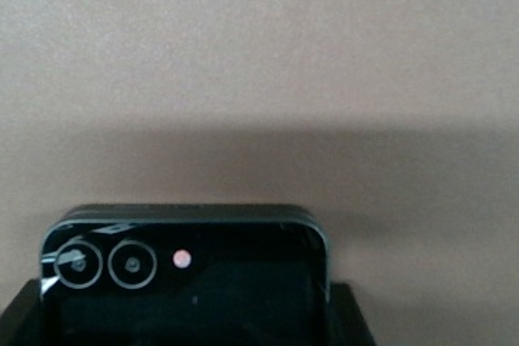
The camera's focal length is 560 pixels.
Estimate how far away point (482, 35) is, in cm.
14.7
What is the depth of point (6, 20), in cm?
14.7
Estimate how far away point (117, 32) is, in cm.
14.7
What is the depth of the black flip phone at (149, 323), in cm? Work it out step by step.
Physical size: about 6.9 cm
Edge pixels: (45, 325), (326, 322)
Size in the image = sqrt((326 - 45)^2 + (325 - 322)^2) = 281 px
Distance from the camera = focal length * physical size / size in the image = 560 * 6.9 / 281 = 13.8 cm
